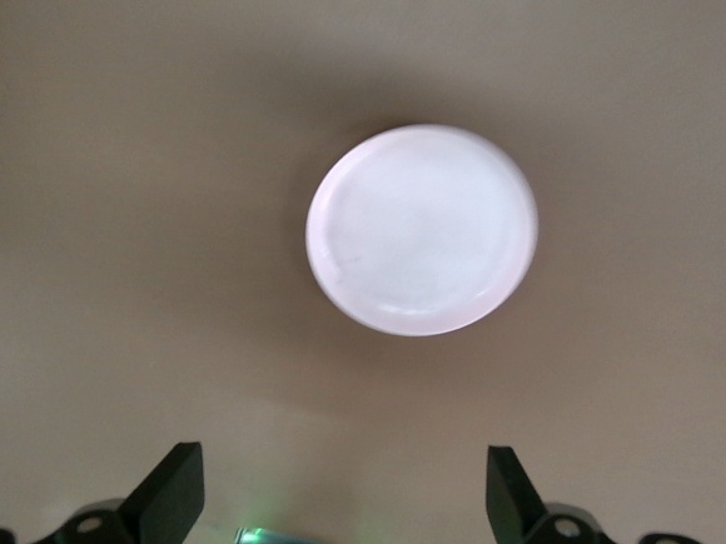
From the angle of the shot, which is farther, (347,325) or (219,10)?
(347,325)

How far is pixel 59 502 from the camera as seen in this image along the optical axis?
1.969 ft

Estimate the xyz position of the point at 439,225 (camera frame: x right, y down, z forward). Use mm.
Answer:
(65, -39, 406)

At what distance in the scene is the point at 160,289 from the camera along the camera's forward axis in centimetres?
45.5

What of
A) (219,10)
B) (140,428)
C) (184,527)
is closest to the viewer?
(184,527)

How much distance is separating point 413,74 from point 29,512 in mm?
687

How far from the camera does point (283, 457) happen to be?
0.54 meters

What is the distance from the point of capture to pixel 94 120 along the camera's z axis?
1.279ft

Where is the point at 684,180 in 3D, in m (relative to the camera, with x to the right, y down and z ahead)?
(0.257, -0.073, 0.376)

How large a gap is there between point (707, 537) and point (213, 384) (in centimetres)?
60.4

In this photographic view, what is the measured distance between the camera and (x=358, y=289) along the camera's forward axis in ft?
1.43

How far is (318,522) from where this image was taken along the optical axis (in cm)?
58.5

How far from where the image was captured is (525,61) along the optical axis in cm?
34.8

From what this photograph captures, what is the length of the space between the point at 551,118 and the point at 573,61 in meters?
0.04

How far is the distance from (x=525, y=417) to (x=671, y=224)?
23.3 centimetres

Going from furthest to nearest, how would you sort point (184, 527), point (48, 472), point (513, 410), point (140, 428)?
point (48, 472)
point (140, 428)
point (513, 410)
point (184, 527)

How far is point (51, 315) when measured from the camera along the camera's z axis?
47.7 cm

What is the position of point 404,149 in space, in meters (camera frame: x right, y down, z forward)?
(0.033, -0.095, 0.378)

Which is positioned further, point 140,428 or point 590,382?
point 140,428

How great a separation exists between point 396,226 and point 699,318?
0.958 feet

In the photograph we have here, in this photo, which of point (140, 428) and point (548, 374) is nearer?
point (548, 374)

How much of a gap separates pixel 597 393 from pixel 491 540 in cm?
24.8

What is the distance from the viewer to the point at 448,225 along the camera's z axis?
0.41m
